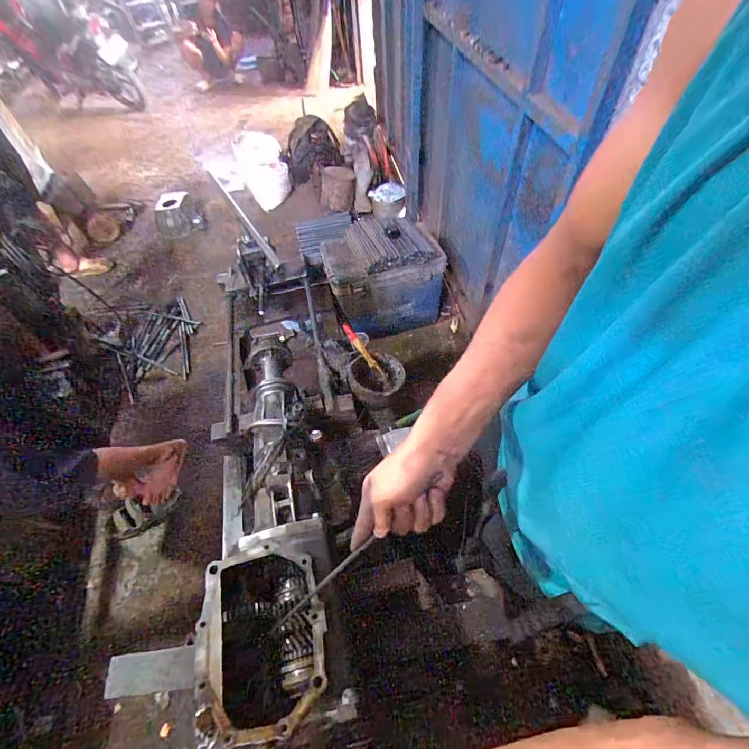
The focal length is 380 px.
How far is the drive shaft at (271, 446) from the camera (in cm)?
70.4
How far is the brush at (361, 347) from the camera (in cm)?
85.2
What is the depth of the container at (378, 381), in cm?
86.3
